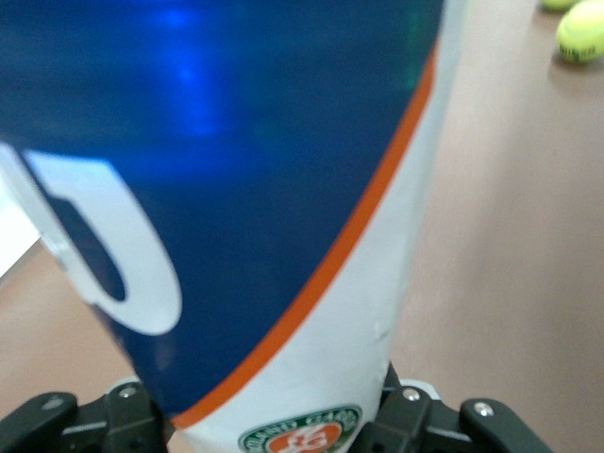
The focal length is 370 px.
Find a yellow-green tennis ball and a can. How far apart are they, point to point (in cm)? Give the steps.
Yellow-green tennis ball: at (579, 35), depth ~ 47.4 cm
Can: at (217, 162), depth ~ 4.9 cm
Gap in the image plane ~ 44.4 cm
Depth gap = 47.4 - 4.9 = 42.5 cm
Total distance = sqrt(gap in the image plane**2 + depth gap**2) = sqrt(44.4**2 + 42.5**2) = 61.5 cm
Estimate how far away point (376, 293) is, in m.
0.07
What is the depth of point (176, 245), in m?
0.06
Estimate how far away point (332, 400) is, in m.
0.08
